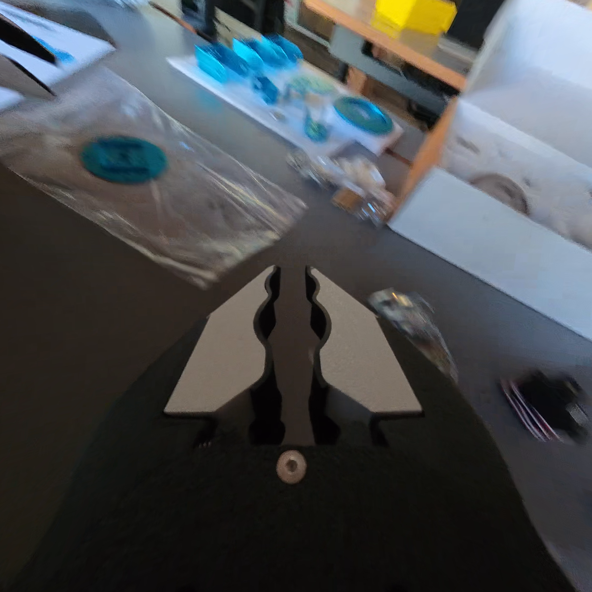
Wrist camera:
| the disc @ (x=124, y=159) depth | 270 millimeters. |
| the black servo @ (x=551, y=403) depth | 201 millimeters. |
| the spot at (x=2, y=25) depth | 180 millimeters. |
